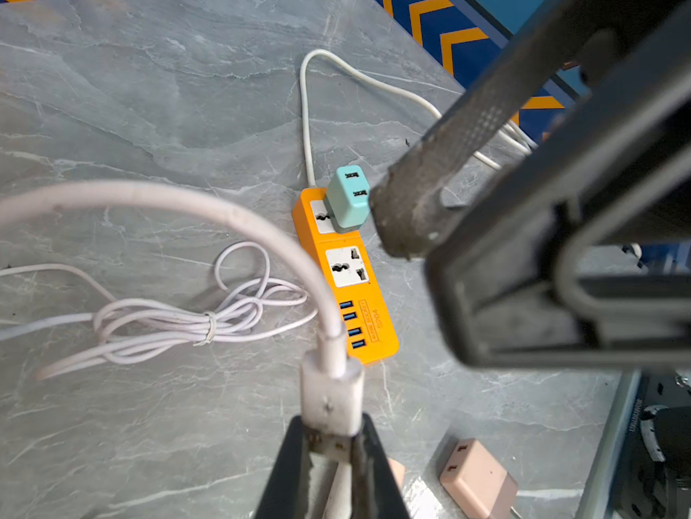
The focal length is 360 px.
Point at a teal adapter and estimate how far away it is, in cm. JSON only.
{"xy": [347, 196], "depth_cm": 30.0}
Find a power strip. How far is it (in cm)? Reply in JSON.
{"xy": [344, 271], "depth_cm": 31.5}
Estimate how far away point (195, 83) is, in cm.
40.2
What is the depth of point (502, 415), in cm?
33.3
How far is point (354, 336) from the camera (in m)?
0.289
